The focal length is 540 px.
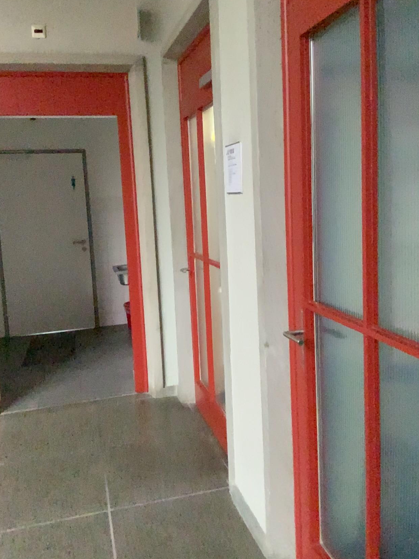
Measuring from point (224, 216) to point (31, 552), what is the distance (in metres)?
1.68

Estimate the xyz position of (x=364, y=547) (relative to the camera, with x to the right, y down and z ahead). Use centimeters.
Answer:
(47, 80, 165)

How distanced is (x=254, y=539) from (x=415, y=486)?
1179 mm

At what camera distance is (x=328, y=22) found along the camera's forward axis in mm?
1627

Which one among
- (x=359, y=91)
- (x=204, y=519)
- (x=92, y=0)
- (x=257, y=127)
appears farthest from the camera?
(x=92, y=0)

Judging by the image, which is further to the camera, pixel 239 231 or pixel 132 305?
pixel 132 305

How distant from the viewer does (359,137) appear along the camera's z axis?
5.63ft

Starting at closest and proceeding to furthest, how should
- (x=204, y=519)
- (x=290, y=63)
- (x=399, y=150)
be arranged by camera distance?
(x=399, y=150)
(x=290, y=63)
(x=204, y=519)

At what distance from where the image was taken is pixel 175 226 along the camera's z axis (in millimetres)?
3784

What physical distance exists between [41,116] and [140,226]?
1.03 metres

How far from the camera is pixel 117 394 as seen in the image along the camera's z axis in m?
4.12

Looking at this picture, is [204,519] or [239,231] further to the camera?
[204,519]

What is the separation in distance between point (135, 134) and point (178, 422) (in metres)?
2.04

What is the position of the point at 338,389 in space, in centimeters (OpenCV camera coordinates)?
(50, 43, 212)

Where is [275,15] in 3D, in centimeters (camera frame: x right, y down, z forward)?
(23, -92, 184)

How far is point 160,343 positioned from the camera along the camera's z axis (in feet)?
13.4

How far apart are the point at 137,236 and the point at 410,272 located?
287 cm

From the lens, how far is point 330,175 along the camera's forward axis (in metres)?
2.02

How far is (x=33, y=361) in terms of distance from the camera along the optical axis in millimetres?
4817

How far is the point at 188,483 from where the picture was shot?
283 centimetres

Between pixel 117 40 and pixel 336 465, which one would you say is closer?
pixel 336 465

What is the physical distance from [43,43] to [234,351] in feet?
8.22

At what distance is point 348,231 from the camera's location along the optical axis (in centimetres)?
200
